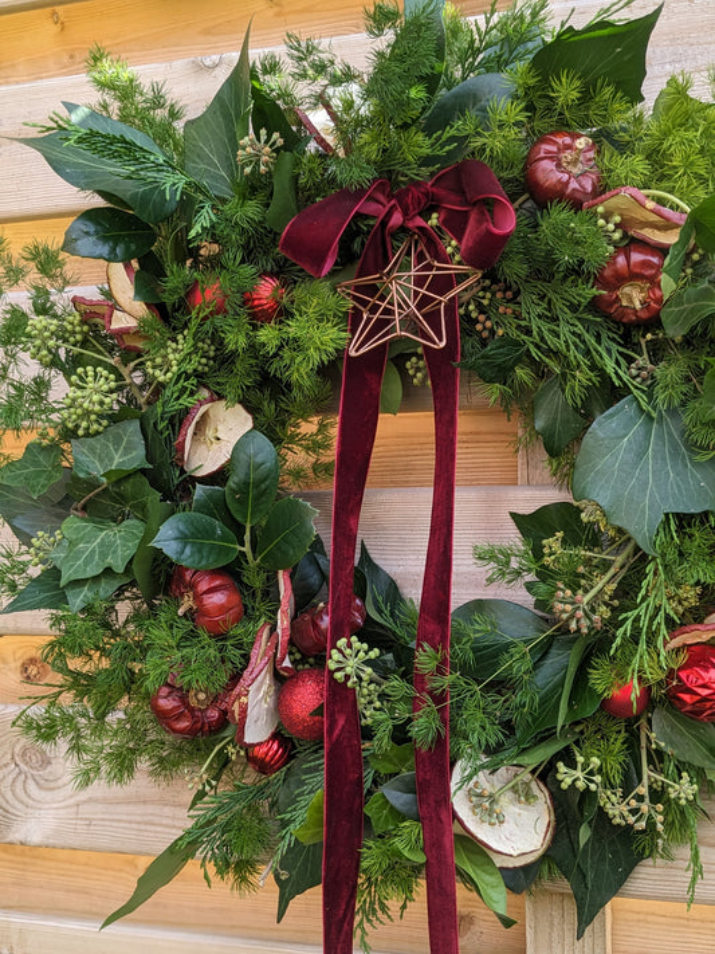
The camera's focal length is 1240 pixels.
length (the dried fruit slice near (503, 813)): 7.5 cm.
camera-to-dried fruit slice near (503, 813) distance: 75.9 cm.
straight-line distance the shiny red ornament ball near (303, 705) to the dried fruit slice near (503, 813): 14.1 cm.
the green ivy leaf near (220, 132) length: 10.4 cm.
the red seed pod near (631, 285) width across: 5.0 cm.
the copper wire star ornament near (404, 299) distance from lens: 77.1 cm.
